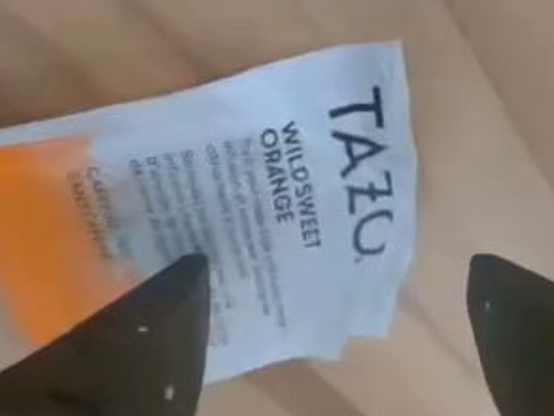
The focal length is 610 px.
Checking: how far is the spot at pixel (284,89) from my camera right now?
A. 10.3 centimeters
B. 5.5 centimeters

A

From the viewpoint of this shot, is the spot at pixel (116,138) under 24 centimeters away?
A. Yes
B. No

A

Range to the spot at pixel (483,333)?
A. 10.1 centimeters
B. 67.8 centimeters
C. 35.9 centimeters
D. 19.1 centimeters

A

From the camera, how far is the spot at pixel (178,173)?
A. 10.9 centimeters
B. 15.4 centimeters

A

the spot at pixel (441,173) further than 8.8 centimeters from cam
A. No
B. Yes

B

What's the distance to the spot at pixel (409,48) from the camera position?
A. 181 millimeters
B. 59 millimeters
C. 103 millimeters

C

